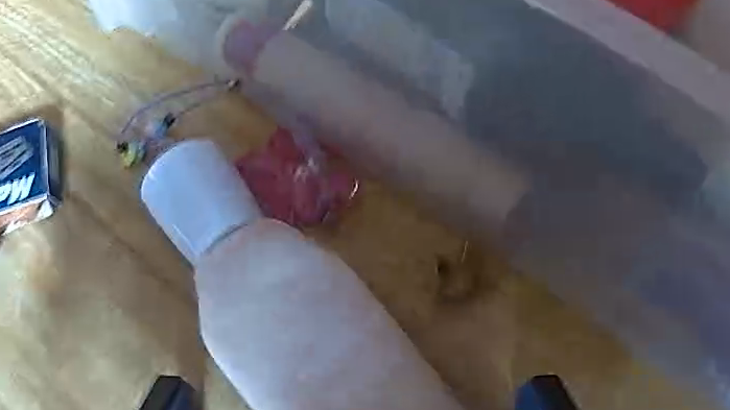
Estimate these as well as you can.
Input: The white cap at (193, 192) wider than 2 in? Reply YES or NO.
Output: NO.
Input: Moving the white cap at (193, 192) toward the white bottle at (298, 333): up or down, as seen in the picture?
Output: Down.
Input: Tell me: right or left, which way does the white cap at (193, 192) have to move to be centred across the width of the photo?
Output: Right.
